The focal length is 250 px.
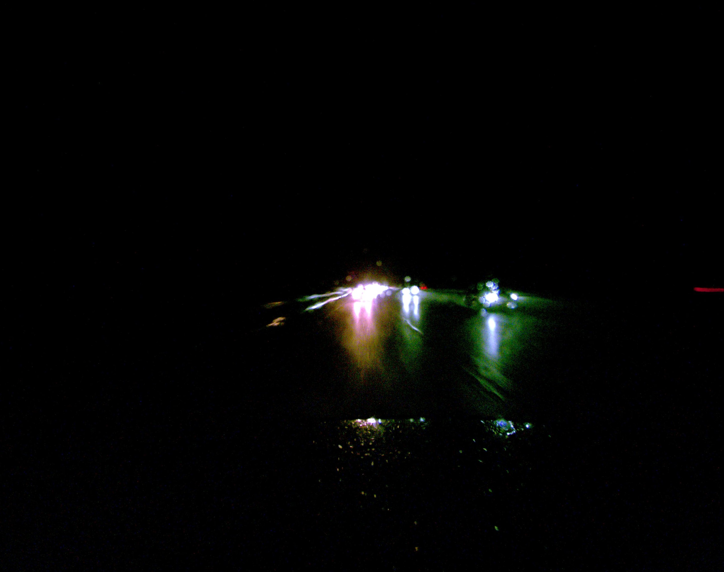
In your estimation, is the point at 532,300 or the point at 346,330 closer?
the point at 346,330

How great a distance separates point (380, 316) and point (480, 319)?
5109 millimetres

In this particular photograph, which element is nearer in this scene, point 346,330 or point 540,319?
point 346,330

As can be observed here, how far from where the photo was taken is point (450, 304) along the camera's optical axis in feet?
69.0

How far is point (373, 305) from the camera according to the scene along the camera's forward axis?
21689mm

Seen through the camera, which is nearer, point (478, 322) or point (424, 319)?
point (478, 322)

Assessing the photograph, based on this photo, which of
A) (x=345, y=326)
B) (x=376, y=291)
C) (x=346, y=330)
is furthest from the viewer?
(x=376, y=291)

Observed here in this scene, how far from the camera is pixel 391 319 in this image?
41.8ft

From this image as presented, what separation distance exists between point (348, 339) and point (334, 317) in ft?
20.5

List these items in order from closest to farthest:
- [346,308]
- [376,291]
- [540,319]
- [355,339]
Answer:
[355,339] < [540,319] < [346,308] < [376,291]

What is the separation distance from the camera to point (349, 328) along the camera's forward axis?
10248 mm

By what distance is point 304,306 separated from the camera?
2074 cm

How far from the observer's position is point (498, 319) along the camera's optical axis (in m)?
11.5

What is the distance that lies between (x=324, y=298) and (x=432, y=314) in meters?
21.4

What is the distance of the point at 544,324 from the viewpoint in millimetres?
9899

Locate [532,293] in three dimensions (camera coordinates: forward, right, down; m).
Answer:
(21.97, 14.61, 0.44)

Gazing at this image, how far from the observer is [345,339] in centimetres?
810

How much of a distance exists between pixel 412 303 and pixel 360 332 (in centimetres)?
1444

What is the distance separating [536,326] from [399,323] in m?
5.24

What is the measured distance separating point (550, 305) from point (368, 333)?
587 inches

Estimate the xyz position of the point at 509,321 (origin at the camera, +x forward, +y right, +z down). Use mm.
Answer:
(10852, 6227, 1404)

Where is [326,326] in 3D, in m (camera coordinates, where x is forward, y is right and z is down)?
(11.14, -1.60, 1.64)

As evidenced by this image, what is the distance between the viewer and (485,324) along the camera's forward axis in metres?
10.3
